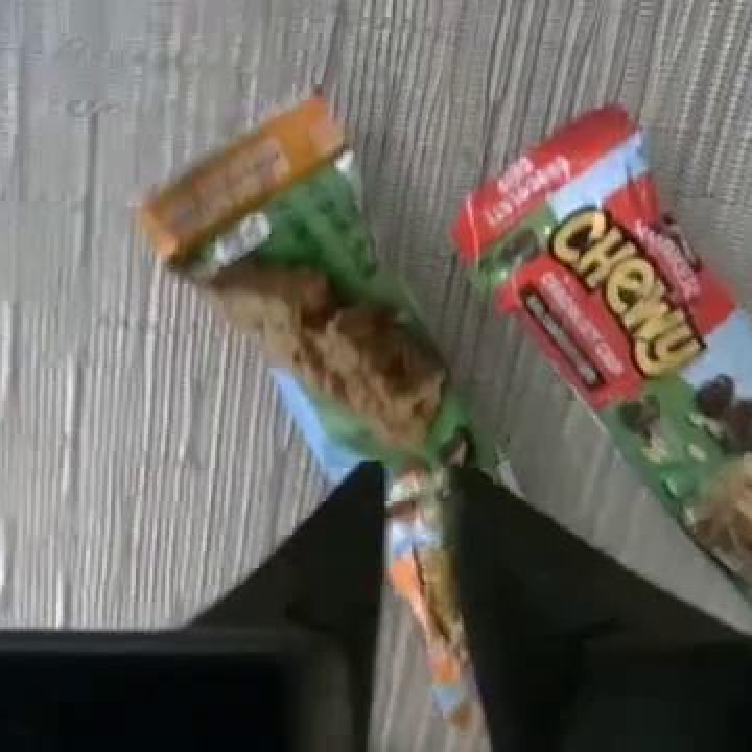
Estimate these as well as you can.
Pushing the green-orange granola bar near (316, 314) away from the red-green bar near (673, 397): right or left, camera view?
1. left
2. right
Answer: 1. left
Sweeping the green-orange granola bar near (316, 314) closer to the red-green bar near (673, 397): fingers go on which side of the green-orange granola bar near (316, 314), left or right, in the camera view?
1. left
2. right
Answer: 1. left
